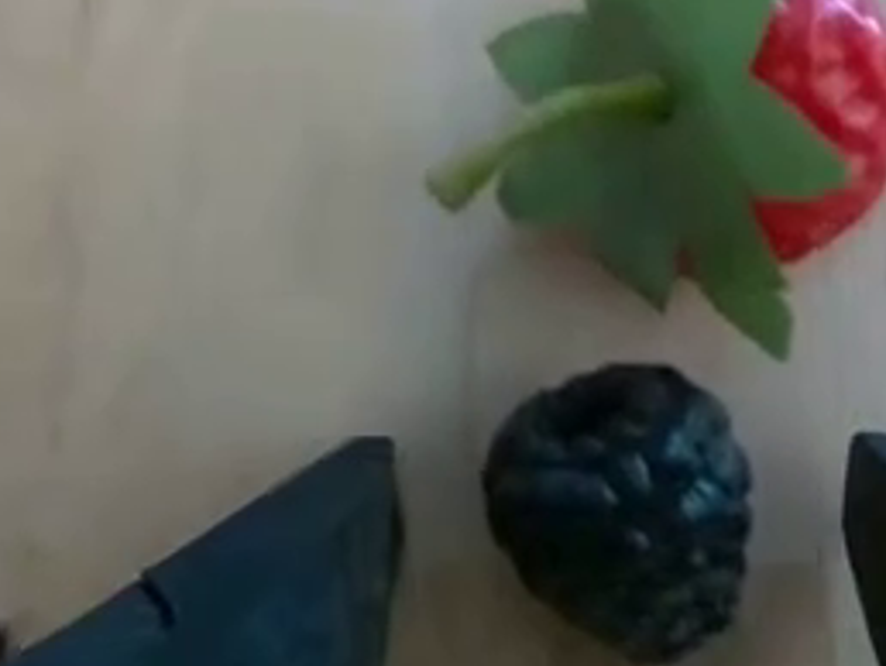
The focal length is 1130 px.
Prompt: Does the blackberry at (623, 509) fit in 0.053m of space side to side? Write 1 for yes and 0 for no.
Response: 1

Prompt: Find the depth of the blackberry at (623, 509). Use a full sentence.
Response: In camera coordinates, the blackberry at (623, 509) has a depth of 0.095m.

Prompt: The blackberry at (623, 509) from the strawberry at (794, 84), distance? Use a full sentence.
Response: The straight-line distance between the blackberry at (623, 509) and the strawberry at (794, 84) is 0.038m.

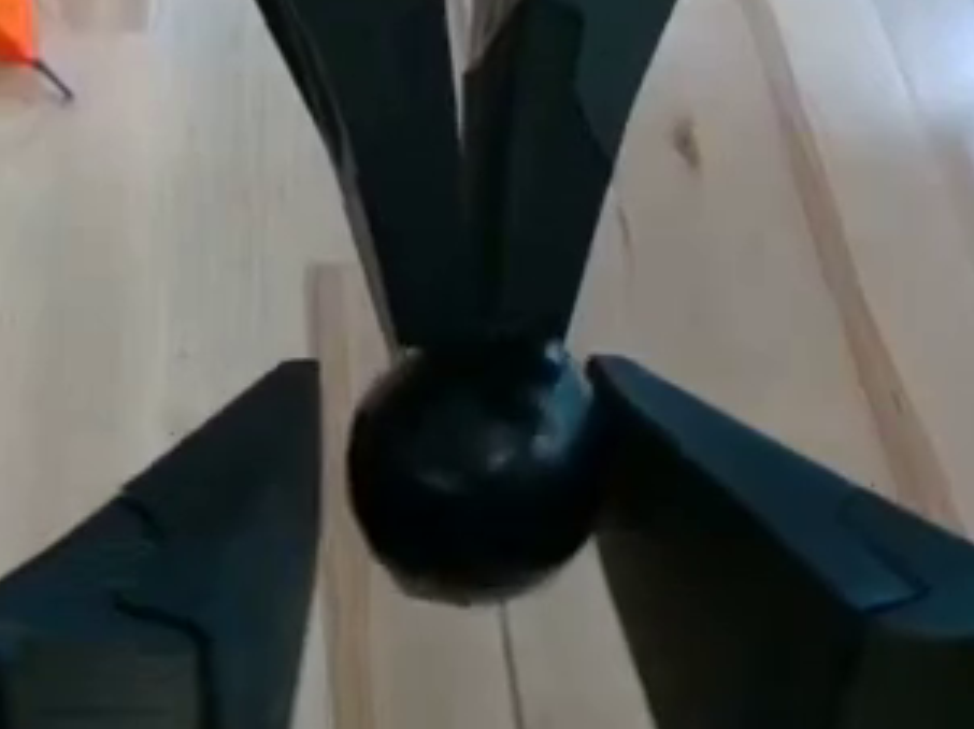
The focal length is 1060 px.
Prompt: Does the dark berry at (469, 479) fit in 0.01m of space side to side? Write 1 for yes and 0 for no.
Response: 0

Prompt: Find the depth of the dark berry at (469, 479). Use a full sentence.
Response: In camera coordinates, the dark berry at (469, 479) has a depth of 0.093m.

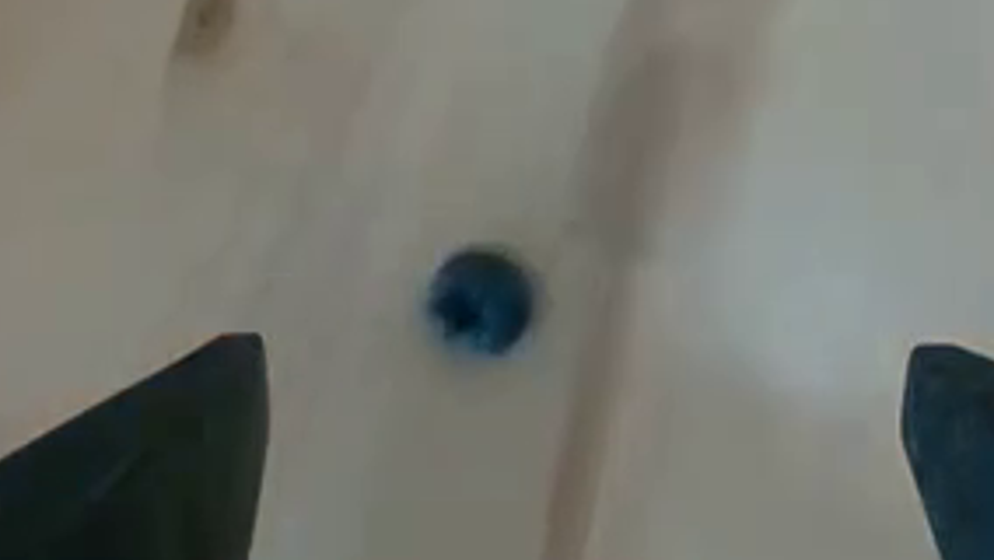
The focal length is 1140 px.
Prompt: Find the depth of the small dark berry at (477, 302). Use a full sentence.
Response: In camera coordinates, the small dark berry at (477, 302) has a depth of 0.160m.

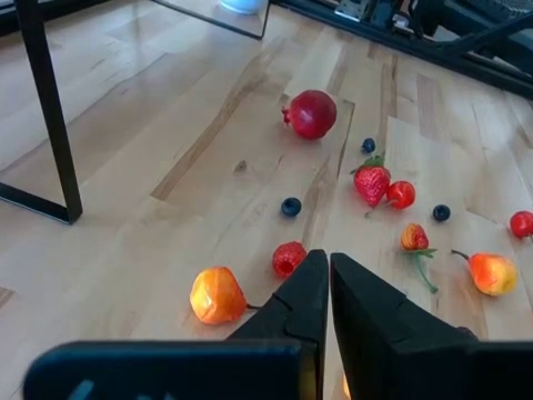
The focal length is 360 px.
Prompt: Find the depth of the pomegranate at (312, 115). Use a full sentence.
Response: In camera coordinates, the pomegranate at (312, 115) has a depth of 0.354m.

